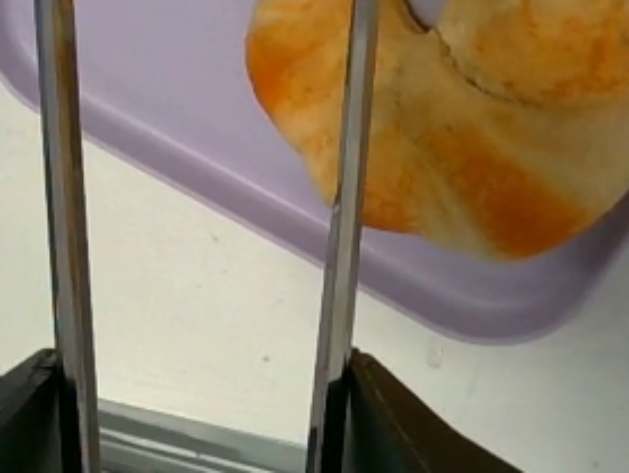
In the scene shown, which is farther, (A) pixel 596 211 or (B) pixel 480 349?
(B) pixel 480 349

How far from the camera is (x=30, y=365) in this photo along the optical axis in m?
0.13

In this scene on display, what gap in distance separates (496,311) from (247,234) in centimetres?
9.0

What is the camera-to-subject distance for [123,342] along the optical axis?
36.6cm

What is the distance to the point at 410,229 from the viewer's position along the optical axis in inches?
9.57

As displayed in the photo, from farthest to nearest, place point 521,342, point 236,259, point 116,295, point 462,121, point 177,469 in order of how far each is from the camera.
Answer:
point 177,469 > point 116,295 > point 236,259 > point 521,342 > point 462,121

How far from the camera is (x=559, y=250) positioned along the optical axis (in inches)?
10.64

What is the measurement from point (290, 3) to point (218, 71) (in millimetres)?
51

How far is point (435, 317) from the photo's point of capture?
291 millimetres

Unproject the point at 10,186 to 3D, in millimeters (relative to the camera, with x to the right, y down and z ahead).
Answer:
(-121, -20, 346)

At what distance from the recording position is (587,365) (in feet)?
0.95

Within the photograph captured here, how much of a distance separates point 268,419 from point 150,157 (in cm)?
11.9

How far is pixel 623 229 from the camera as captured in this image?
25.8cm

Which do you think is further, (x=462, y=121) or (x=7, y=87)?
(x=7, y=87)

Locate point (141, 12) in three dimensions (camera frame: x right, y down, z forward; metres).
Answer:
(-0.056, -0.072, 0.284)

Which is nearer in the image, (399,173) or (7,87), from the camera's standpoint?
(399,173)

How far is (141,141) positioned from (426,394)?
0.444 ft

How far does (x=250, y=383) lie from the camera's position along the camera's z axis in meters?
0.35

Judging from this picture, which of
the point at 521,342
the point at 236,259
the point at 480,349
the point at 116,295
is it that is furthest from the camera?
the point at 116,295

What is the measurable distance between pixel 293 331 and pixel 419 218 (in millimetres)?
107

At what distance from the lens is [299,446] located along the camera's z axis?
357 mm

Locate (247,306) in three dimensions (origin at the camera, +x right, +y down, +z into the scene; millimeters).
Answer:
(-25, 26, 331)
